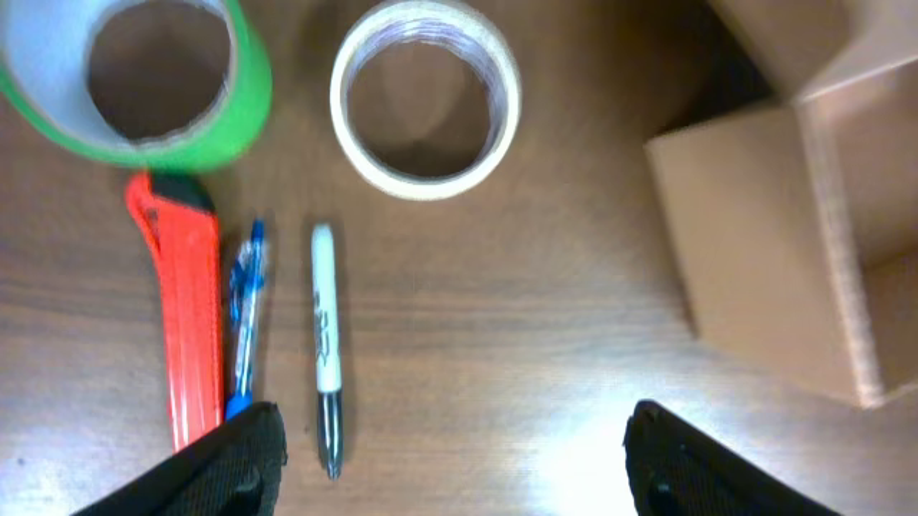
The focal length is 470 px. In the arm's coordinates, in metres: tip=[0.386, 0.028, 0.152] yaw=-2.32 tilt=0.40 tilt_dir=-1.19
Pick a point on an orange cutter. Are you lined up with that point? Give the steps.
Orange cutter: at (180, 316)
Spot straight below the gripper: (404, 292)
Gap right in the image ≈ -0.109 m
Gap up in the image ≈ -0.007 m
Image right, in the arm's axes = (cos(yaw), sin(yaw)) = (cos(-2.32), sin(-2.32)) = (-0.681, -0.732)
Image up, in the arm's axes = (-sin(yaw), cos(yaw)) = (0.732, -0.681)
Move = gap right × image right + gap up × image up = -0.109 × (-0.681, -0.732) + (-0.007) × (0.732, -0.681) = (0.069, 0.085) m
Target = tip + move = (0.386, 0.028) + (0.069, 0.085) = (0.455, 0.113) m
Distance to move = √(0.069² + 0.085²) = 0.109 m
Lined up (within 0.02 m)? 0.109 ≥ 0.02, so no
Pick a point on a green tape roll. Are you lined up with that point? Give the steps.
Green tape roll: at (136, 72)
Spot straight below the gripper: (404, 292)
Gap right in the image ≈ -0.127 m
Gap up in the image ≈ 0.110 m
Image right, in the arm's axes = (cos(yaw), sin(yaw)) = (cos(-2.32), sin(-2.32)) = (-0.681, -0.732)
Image up, in the arm's axes = (-sin(yaw), cos(yaw)) = (0.732, -0.681)
Move = gap right × image right + gap up × image up = -0.127 × (-0.681, -0.732) + 0.110 × (0.732, -0.681) = (0.167, 0.018) m
Target = tip + move = (0.386, 0.028) + (0.167, 0.018) = (0.553, 0.046) m
Distance to move = √(0.167² + 0.018²) = 0.168 m
Lined up (within 0.02 m)? 0.168 ≥ 0.02, so no
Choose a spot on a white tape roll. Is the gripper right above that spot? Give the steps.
White tape roll: at (426, 101)
Spot straight below the gripper: (404, 292)
Gap right in the image ≈ 0.012 m
Gap up in the image ≈ 0.101 m
Image right, in the arm's axes = (cos(yaw), sin(yaw)) = (cos(-2.32), sin(-2.32)) = (-0.681, -0.732)
Image up, in the arm's axes = (-sin(yaw), cos(yaw)) = (0.732, -0.681)
Move = gap right × image right + gap up × image up = 0.012 × (-0.681, -0.732) + 0.101 × (0.732, -0.681) = (0.066, -0.078) m
Target = tip + move = (0.386, 0.028) + (0.066, -0.078) = (0.452, -0.050) m
Distance to move = √(0.066² + (-0.078)²) = 0.102 m
Lined up (within 0.02 m)? 0.102 ≥ 0.02, so no
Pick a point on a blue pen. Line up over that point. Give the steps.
Blue pen: at (245, 323)
Spot straight below the gripper: (404, 292)
Gap right in the image ≈ -0.080 m
Gap up in the image ≈ -0.013 m
Image right, in the arm's axes = (cos(yaw), sin(yaw)) = (cos(-2.32), sin(-2.32)) = (-0.681, -0.732)
Image up, in the arm's axes = (-sin(yaw), cos(yaw)) = (0.732, -0.681)
Move = gap right × image right + gap up × image up = -0.080 × (-0.681, -0.732) + (-0.013) × (0.732, -0.681) = (0.045, 0.067) m
Target = tip + move = (0.386, 0.028) + (0.045, 0.067) = (0.431, 0.095) m
Distance to move = √(0.045² + 0.067²) = 0.081 m
Lined up already (within 0.02 m)? 0.081 ≥ 0.02, so no
